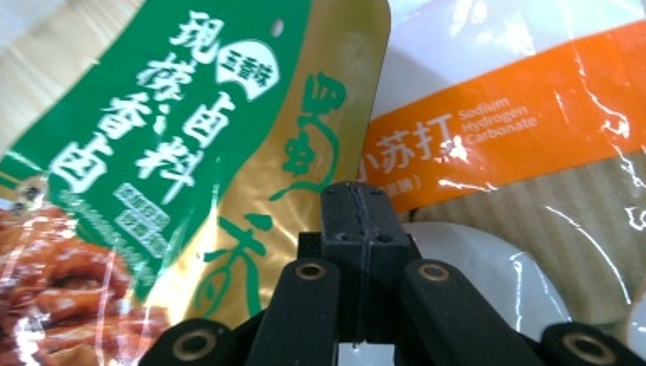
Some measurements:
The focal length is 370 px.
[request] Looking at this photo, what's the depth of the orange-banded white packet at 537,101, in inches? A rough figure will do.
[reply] 4 inches
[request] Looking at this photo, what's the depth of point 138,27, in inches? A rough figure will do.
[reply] 7 inches
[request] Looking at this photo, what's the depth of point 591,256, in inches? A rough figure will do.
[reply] 4 inches
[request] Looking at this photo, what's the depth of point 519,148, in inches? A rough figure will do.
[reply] 4 inches
